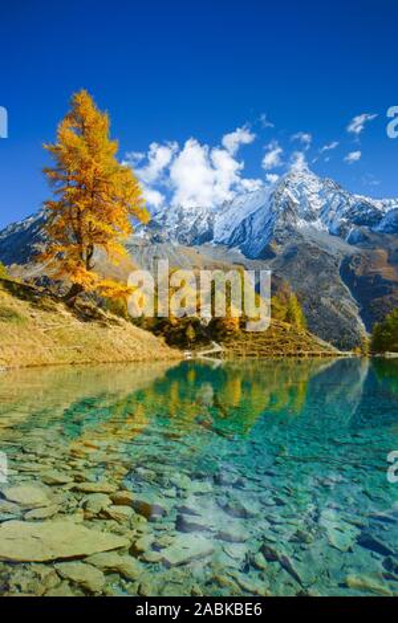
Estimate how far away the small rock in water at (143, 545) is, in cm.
533.4
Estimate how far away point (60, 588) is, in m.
4.31
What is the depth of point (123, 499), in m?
6.71
